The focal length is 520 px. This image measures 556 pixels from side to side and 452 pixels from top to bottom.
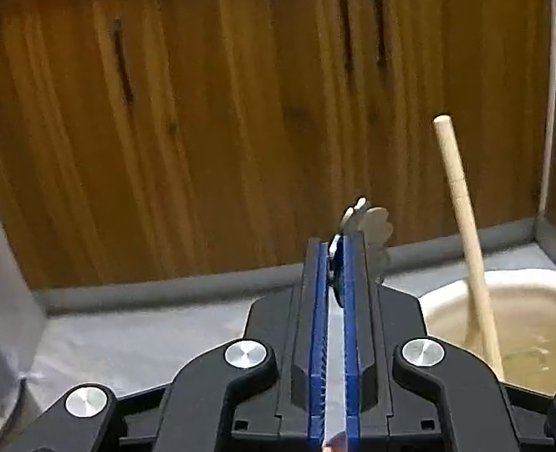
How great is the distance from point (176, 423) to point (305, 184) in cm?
95.3

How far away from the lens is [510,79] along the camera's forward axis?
0.924m

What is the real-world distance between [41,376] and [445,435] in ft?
3.733

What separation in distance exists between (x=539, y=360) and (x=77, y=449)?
0.141 metres

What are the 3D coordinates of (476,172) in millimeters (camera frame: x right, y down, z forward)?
(418, -106, 1031)

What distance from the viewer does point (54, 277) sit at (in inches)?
43.45

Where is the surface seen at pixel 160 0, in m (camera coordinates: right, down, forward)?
(-0.211, -0.374, 0.805)

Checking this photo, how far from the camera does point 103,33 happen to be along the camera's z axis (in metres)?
0.826

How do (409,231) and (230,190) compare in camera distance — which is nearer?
(230,190)

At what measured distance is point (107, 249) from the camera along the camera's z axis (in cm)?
106.7

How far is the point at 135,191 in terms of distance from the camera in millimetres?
996

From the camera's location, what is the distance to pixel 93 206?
3.307ft

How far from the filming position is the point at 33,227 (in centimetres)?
102.9

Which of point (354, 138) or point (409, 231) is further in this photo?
point (409, 231)

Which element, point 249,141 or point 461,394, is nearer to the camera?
point 461,394

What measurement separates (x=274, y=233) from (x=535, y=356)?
3.038ft

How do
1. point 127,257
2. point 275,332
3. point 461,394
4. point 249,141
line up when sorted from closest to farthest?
1. point 461,394
2. point 275,332
3. point 249,141
4. point 127,257

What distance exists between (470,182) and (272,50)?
1.661 feet

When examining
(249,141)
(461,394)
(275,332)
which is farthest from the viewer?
(249,141)

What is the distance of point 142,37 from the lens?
2.743 feet

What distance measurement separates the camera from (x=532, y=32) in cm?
87.3

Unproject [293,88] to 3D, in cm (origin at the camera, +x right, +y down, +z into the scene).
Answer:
(2.6, -24.7, 90.7)

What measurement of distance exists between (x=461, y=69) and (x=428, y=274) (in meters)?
0.481
